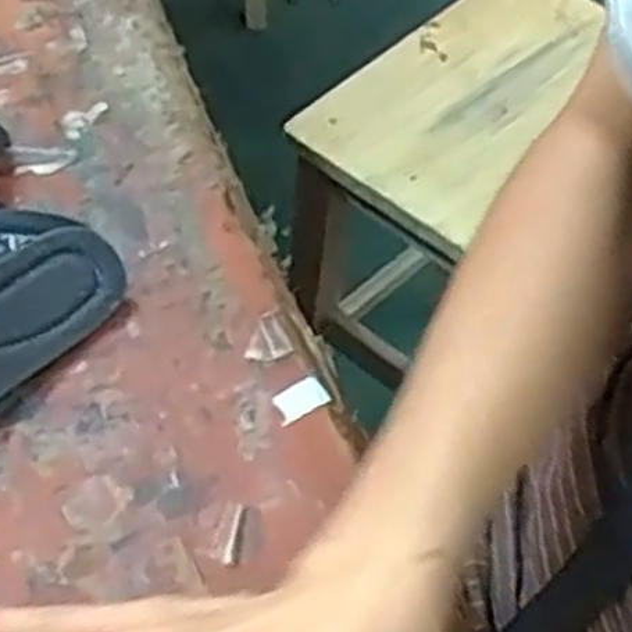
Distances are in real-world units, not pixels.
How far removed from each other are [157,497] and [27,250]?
0.461ft

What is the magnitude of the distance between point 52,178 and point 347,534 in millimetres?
320

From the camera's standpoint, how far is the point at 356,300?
1142 mm

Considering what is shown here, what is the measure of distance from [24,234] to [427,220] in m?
0.379

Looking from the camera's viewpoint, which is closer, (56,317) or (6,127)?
(56,317)

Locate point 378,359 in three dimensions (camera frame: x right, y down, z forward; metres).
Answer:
(0.066, 0.046, 1.090)

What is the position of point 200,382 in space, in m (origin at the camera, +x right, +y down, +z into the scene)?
(-0.054, 0.032, 0.484)

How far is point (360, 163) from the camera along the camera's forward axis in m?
0.838

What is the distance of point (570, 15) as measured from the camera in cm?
96.0

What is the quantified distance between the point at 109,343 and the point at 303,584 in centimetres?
21.5

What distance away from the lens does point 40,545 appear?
434 mm

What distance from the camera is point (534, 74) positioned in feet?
3.020

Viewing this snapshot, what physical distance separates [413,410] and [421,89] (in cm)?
60.2

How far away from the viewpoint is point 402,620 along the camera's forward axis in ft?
0.974

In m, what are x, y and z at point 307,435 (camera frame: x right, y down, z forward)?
(-0.004, 0.054, 0.463)

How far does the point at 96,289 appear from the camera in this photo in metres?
0.500

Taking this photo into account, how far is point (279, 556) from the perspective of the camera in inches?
16.80

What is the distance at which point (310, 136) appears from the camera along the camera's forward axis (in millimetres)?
858

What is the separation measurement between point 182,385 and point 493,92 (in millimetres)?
526
